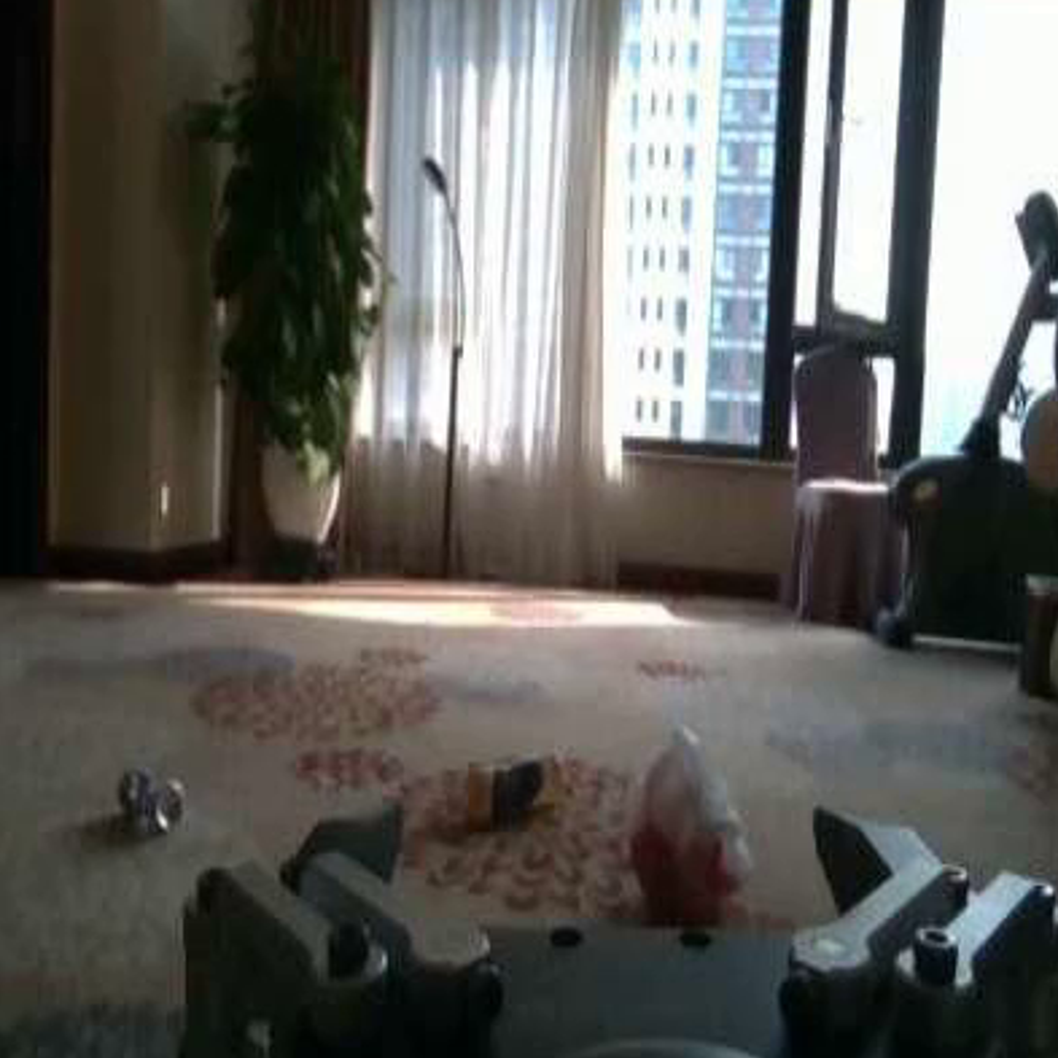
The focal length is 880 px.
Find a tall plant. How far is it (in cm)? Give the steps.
Position in the image: (294, 249)
Edge pixels: (211, 266), (371, 243)
Apparent size = √((371 - 211)² + (266 - 243)²) = 162 px
Real size ≈ 62.6 cm
Distance from the camera = focal length × real size / apparent size = 880 × 62.6 / 162 = 340.0 cm
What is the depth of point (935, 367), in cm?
403.2
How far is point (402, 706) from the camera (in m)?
2.01
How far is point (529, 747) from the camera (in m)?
1.78
